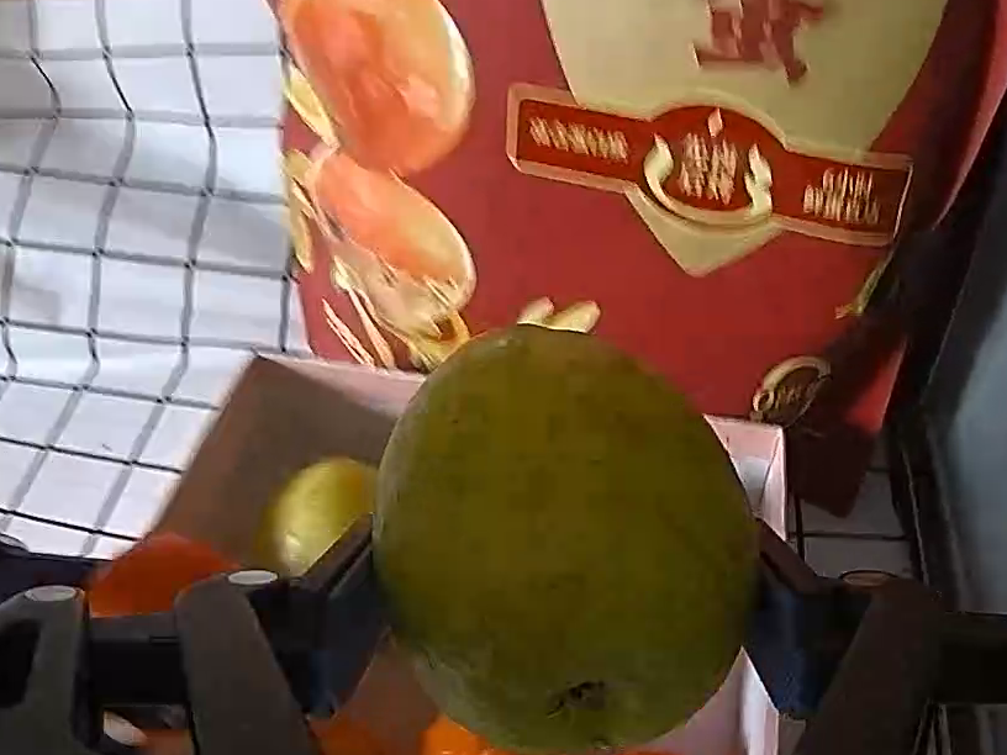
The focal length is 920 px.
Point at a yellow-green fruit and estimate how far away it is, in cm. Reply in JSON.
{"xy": [563, 523], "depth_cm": 9.9}
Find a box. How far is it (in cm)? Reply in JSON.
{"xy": [289, 412], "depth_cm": 32.8}
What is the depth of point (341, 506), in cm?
28.4
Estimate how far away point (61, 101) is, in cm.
41.2
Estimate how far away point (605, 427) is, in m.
0.108
